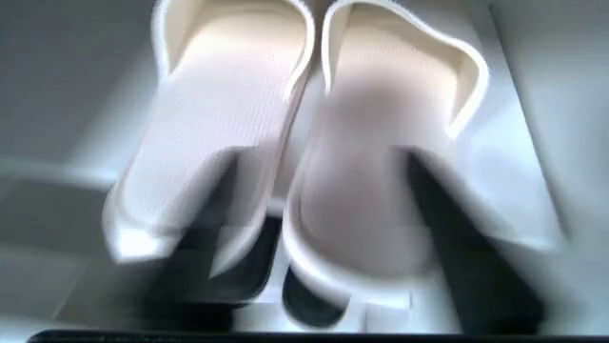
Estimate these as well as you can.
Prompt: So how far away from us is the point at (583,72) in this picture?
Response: 280 millimetres.

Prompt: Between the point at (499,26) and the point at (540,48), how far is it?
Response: 44 millimetres.

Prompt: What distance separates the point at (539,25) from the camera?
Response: 261 millimetres.

